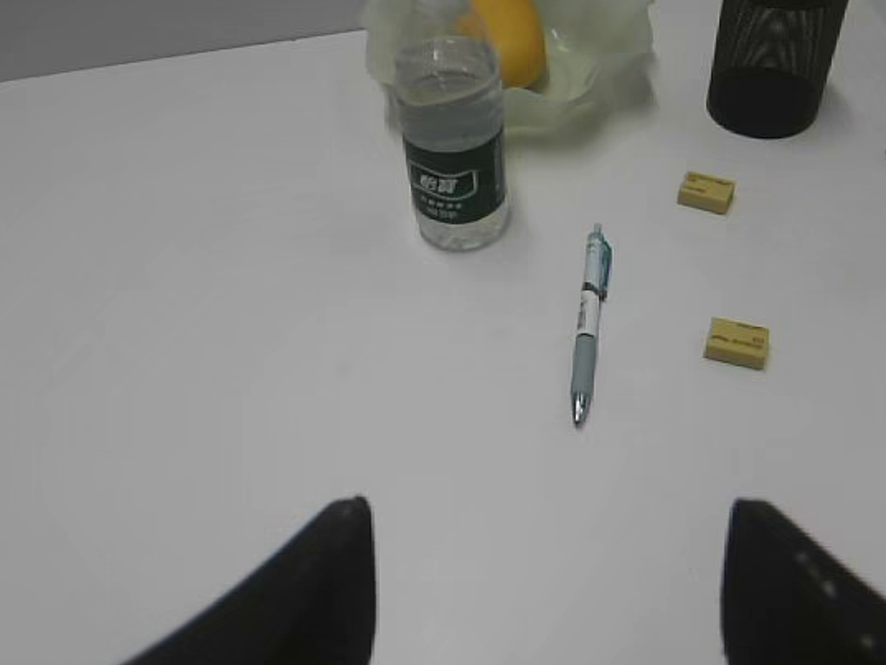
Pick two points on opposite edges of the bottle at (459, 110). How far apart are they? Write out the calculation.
True size ≈ 5.5 cm
Endpoints: (399, 114), (501, 108)
Size in pixels = √((501 − 399)² + (114 − 108)²) = 102 px
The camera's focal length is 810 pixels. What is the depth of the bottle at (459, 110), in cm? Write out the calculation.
Depth = focal length × true size ÷ size in pixels = 810 × 5.5 ÷ 102 = 43.7 cm
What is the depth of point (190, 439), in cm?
42.2
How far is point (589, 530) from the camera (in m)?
0.382
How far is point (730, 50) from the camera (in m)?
0.541
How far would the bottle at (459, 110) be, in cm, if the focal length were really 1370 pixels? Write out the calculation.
Depth = focal length × true size ÷ size in pixels = 1370 × 5.5 ÷ 102 = 73.9 cm
